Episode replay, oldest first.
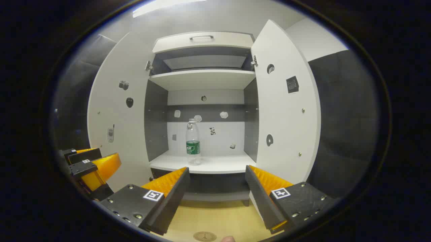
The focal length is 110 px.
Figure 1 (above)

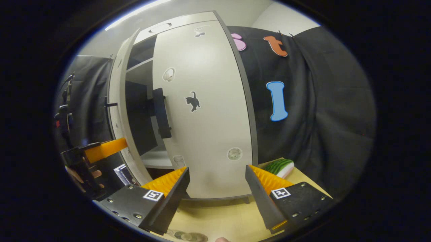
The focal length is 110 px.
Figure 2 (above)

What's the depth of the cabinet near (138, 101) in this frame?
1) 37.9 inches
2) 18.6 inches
2
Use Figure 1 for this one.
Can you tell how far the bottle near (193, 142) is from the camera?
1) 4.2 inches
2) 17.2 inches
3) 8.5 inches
2
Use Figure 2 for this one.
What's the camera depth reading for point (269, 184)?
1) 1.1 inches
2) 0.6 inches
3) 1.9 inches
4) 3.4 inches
4
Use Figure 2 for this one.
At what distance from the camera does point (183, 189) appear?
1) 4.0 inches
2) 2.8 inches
1
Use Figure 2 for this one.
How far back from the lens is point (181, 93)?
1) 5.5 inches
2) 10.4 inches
2
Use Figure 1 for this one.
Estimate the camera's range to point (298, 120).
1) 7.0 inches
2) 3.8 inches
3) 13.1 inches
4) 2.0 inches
1
